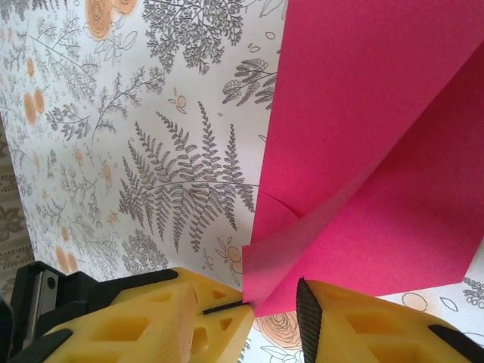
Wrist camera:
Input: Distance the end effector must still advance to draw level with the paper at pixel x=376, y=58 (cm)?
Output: 5.0
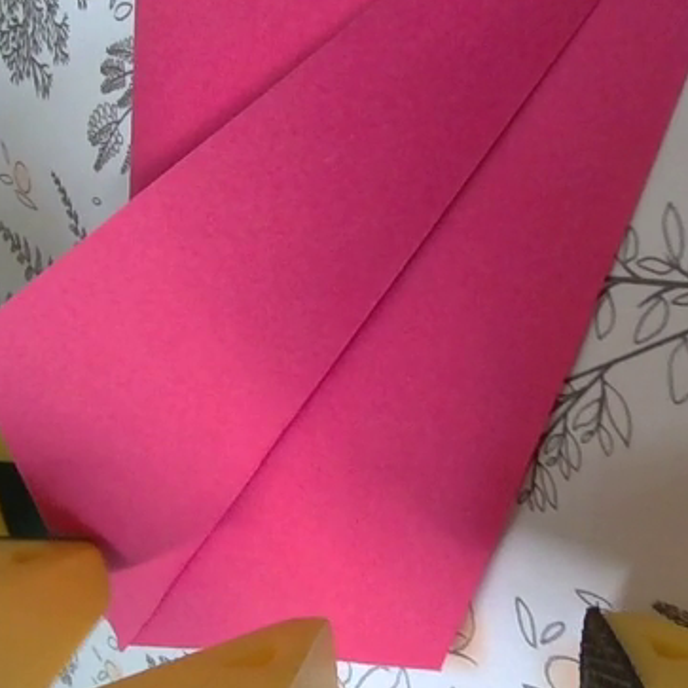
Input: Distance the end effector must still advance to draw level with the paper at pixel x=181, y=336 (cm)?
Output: 3.8
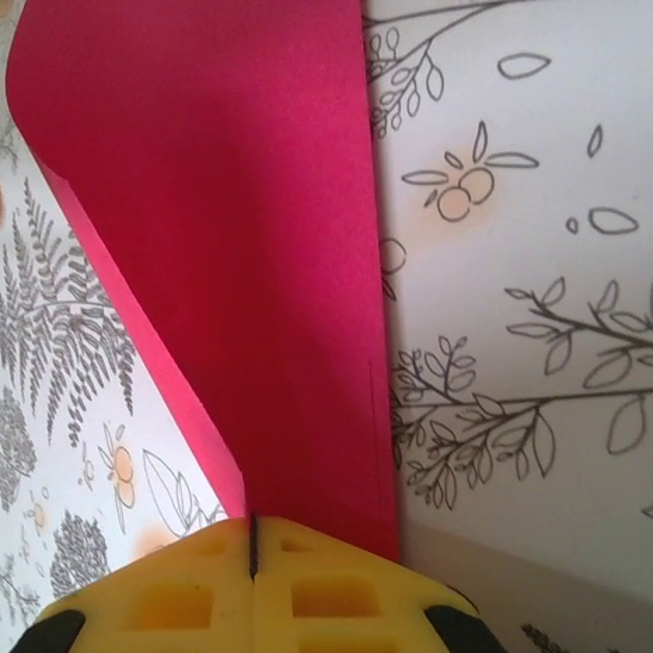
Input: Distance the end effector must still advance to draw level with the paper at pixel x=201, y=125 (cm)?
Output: 4.6
